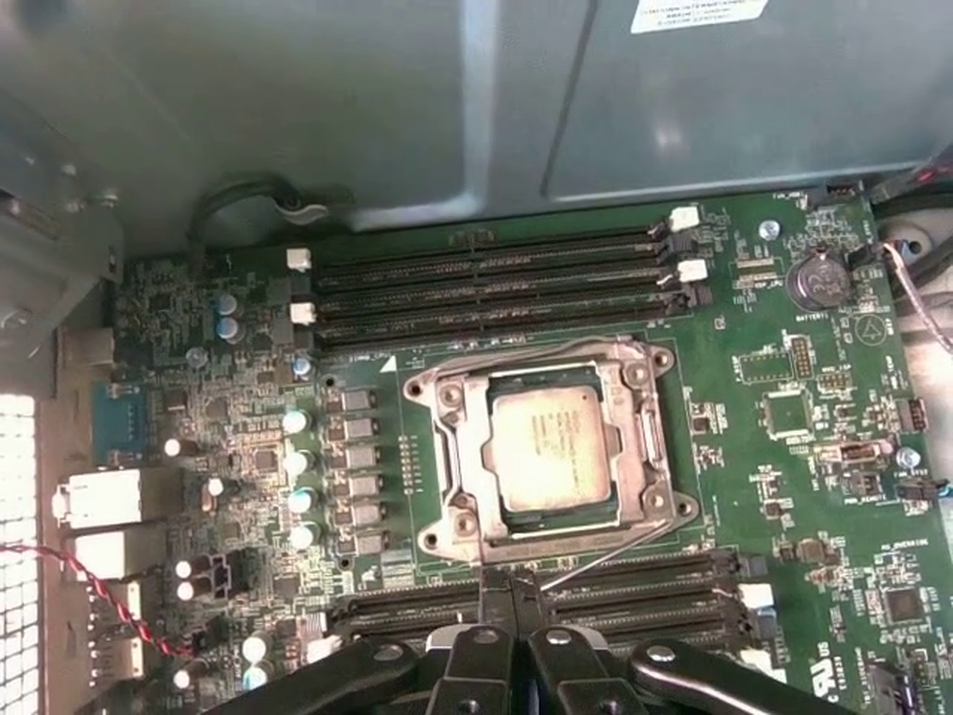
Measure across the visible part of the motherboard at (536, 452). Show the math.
Actual span ≈ 30.5 cm
Opposite edges: (96, 452), (925, 452)
Span in pixels = 925 - 96 = 829 px
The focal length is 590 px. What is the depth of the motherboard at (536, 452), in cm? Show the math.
Distance = focal length * actual span / span in pixels = 590 * 30.5 / 829 = 21.7 cm
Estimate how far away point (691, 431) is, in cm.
22.1
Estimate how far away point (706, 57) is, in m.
0.15
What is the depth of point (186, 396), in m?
0.22
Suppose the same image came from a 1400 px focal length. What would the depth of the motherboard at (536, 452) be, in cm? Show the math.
Distance = focal length * actual span / span in pixels = 1400 * 30.5 / 829 = 51.5 cm
